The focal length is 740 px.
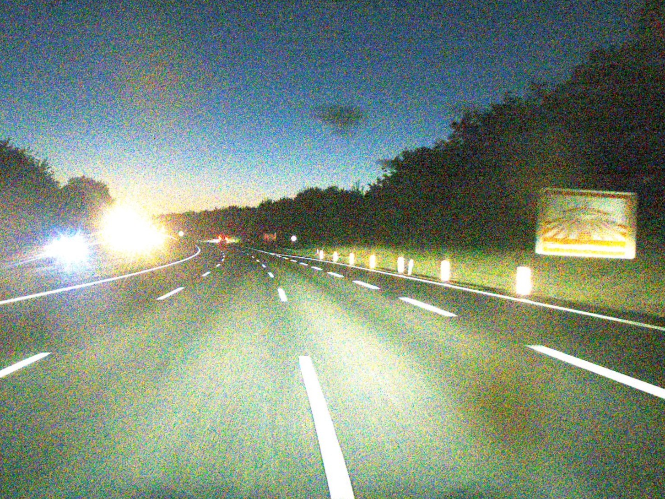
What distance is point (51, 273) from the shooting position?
28.6 metres

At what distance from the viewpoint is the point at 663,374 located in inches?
381

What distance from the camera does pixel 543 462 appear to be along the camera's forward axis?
18.1 ft

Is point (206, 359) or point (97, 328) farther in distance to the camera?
point (97, 328)

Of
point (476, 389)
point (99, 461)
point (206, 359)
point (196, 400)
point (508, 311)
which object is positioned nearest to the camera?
point (99, 461)

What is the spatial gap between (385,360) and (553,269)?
2514cm

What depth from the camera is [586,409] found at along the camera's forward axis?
734 cm

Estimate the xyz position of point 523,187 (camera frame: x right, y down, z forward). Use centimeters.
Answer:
(1147, -358, 4471)

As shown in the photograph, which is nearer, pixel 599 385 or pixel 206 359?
pixel 599 385

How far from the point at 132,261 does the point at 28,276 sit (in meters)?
22.8

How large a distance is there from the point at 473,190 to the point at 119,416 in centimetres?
3876

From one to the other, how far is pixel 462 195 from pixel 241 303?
87.7 ft

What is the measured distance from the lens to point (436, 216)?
55.6 meters

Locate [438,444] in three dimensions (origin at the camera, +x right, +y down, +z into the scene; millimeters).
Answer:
(845, 1489, 5945)

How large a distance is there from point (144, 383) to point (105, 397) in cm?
89

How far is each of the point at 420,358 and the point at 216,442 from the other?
17.5 ft

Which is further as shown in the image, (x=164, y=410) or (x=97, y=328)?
(x=97, y=328)

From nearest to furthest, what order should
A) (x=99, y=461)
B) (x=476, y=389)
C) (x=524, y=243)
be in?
(x=99, y=461)
(x=476, y=389)
(x=524, y=243)

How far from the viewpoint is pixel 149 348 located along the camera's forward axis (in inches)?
444

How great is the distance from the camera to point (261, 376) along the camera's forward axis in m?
9.04

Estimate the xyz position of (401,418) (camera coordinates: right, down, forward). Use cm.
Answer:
(64, 149, 684)

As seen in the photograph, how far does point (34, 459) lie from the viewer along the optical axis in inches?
210

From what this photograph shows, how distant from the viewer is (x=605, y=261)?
100ft
